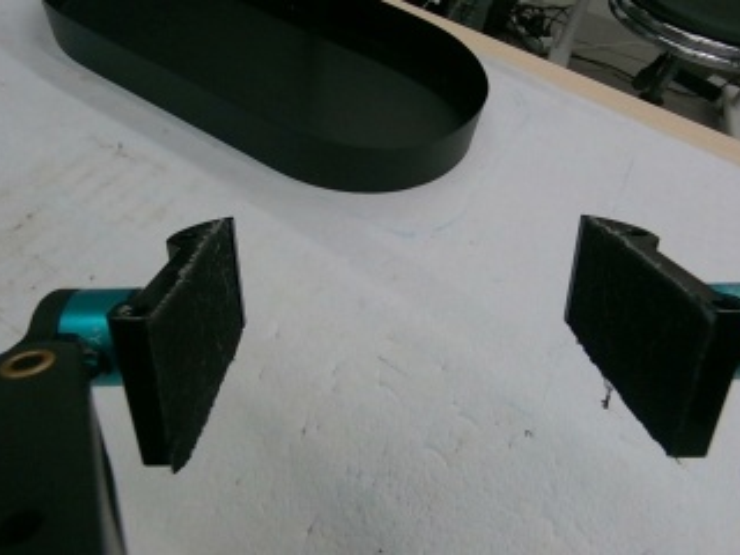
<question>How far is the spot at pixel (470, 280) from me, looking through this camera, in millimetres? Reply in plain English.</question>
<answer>It's about 236 millimeters away.</answer>
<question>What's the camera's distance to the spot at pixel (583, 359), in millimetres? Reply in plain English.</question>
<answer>About 218 millimeters.</answer>
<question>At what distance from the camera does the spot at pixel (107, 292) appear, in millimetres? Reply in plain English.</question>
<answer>Around 87 millimeters.</answer>
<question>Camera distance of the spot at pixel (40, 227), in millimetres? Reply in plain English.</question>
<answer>Roughly 221 millimeters from the viewpoint.</answer>
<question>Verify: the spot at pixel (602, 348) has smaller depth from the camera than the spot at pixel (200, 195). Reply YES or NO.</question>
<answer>YES</answer>
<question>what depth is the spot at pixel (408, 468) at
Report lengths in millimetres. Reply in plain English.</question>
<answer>Estimated at 178 millimeters.</answer>
